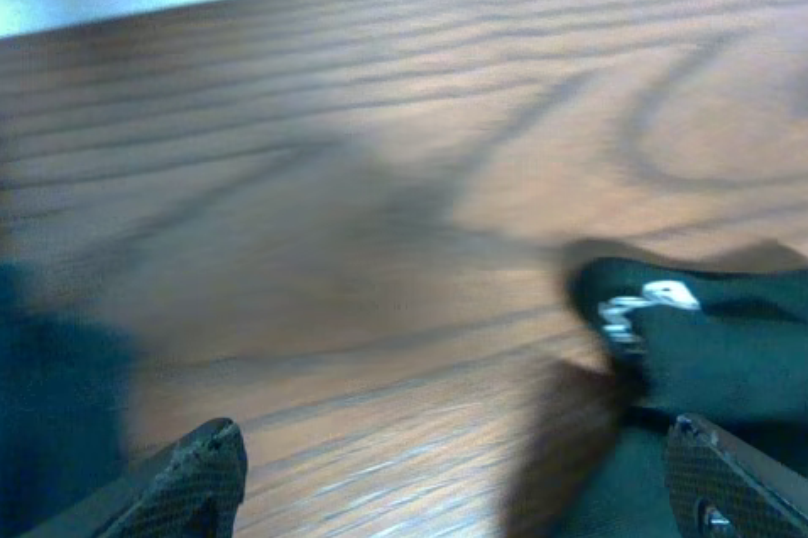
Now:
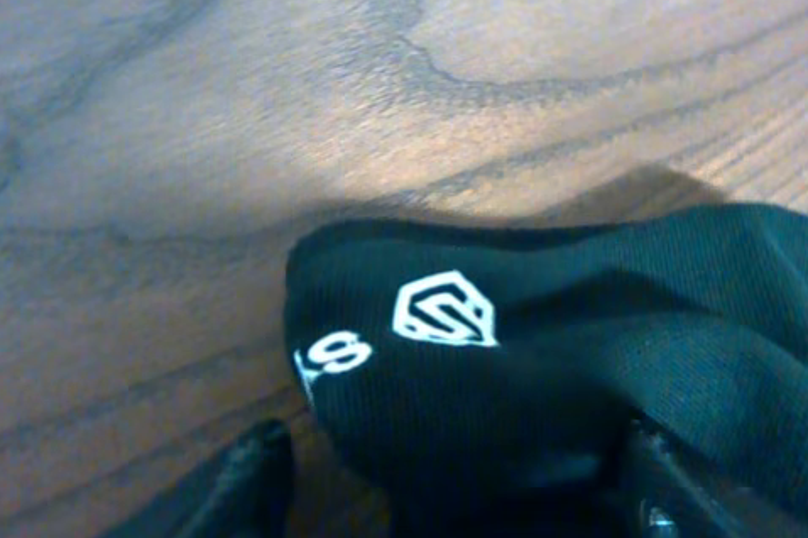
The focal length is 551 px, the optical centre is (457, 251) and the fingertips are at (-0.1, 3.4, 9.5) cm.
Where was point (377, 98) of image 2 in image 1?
[618, 181]
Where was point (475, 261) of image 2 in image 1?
[678, 281]
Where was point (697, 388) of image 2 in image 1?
[798, 361]
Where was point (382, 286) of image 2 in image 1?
[636, 286]
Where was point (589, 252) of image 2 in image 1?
[741, 285]
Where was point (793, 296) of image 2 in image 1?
out of view
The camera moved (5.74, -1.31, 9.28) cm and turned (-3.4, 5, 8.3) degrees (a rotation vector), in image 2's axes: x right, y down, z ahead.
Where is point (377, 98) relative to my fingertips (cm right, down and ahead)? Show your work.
Match in image 1: (618, 181)
Lens distortion: small
Without the rotation = (618, 181) rotated by (3.4, -5, -8.3) degrees = (555, 130)
Shift in x = 555 - 377 = 178 px
Pixels from centre = 555 - 457 = 98 px
Depth = (focal length * move right - pixels from centre * move ahead) / shift = (551 * 5.74 - 98 * 9.28) / 178 = (3162.74 - 909.44) / 178 = 2253.3 / 178 = 12.7 cm
Right of the camera = (x - centre x) * depth / focal length = (377 - 457) * 12.7 / 551 = -1.8 cm
Down from the camera = (y - centre y) * depth / focal length = (98 - 251) * 12.7 / 551 = -3.5 cm
From the fingertips = (right, down, depth) - fingertips = (-1.8, -3.5, 12.7) - (-0.1, 3.4, 9.5) = (-1.7, -6.9, 3.2) cm
Would closing now pinch that exact spot? no
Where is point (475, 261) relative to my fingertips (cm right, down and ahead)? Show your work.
Match in image 1: (678, 281)
Lens distortion: small
Without the rotation = (678, 281) rotated by (3.4, -5, -8.3) degrees = (624, 220)
Shift in x = 624 - 475 = 149 px
Pixels from centre = 624 - 457 = 167 px
Depth = (focal length * move right - pixels from centre * move ahead) / shift = (551 * 5.74 - 167 * 9.28) / 149 = (3162.74 - 1549.76) / 149 = 1612.98 / 149 = 10.8 cm
Right of the camera = (x - centre x) * depth / focal length = (475 - 457) * 10.8 / 551 = 0.4 cm
Down from the camera = (y - centre y) * depth / focal length = (261 - 251) * 10.8 / 551 = 0.2 cm
From the fingertips = (right, down, depth) - fingertips = (0.4, 0.2, 10.8) - (-0.1, 3.4, 9.5) = (0.5, -3.2, 1.3) cm
Would closing now pinch that exact spot? no
